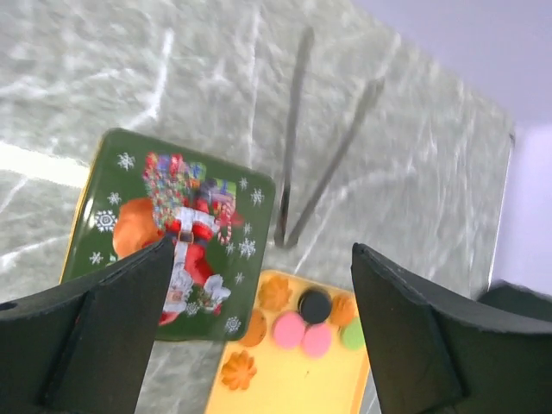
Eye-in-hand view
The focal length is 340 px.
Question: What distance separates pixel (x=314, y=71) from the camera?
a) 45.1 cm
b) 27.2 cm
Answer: a

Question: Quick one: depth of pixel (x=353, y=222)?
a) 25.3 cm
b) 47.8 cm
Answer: b

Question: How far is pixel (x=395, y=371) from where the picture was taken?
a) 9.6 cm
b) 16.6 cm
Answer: a

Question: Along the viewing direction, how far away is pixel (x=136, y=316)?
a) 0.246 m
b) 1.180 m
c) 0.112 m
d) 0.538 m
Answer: c

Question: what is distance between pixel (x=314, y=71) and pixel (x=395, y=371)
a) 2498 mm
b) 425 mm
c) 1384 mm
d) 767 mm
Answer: b

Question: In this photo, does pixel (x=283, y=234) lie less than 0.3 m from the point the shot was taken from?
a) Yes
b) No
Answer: b

